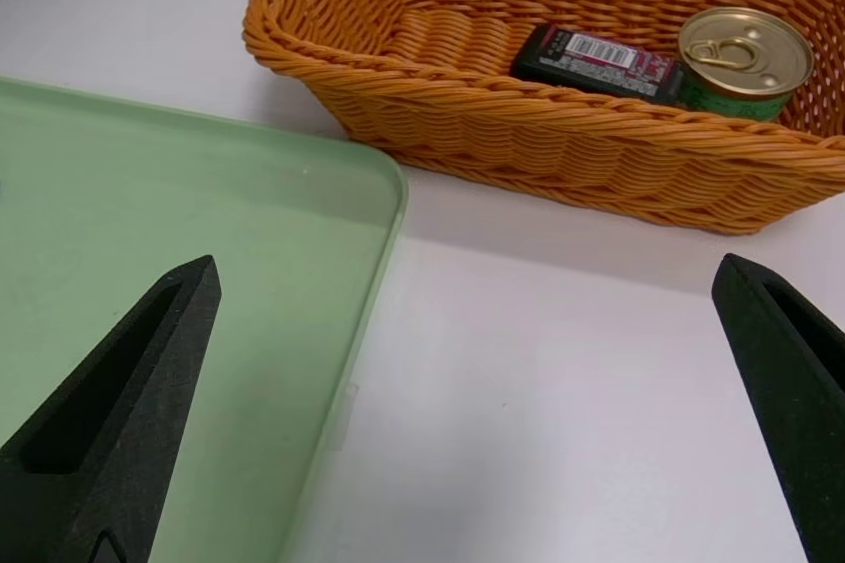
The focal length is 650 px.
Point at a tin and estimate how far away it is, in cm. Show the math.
Location: (743, 48)
Endpoints: (679, 53), (810, 73)
Span in pixels = √((810 − 679)² + (73 − 53)²) = 133 px
Actual span ≈ 6.4 cm
Depth = focal length × actual span / span in pixels = 650 × 6.4 / 133 = 31.3 cm
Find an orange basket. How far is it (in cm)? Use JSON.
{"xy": [391, 21], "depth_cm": 39.4}
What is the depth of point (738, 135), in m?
0.243
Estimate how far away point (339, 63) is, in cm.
26.6
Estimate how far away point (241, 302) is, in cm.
30.2
